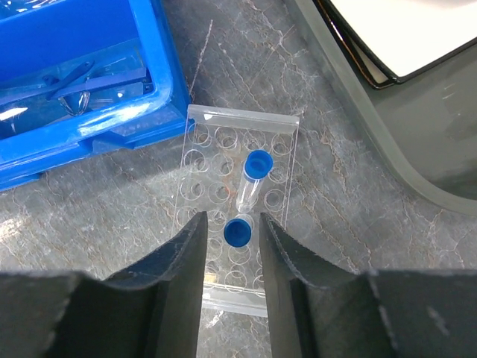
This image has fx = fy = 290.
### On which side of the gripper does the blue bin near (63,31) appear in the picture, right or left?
left

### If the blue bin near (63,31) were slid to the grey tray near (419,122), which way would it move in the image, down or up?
down

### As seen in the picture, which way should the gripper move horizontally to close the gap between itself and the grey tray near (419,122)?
right

